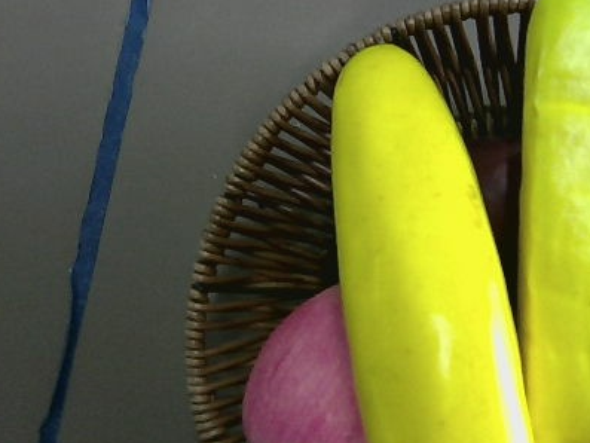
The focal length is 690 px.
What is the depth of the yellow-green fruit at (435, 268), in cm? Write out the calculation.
Physical size ~ 4.0 cm
Opposite edges: (340, 284), (497, 259)
Size in pixels = sqrt((497 - 340)**2 + (284 - 259)**2) = 159 px
Distance = focal length * physical size / size in pixels = 690 * 4.0 / 159 = 17.4 cm
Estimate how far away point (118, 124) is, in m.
0.298
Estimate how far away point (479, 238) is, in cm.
17.2
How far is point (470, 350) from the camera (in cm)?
15.9
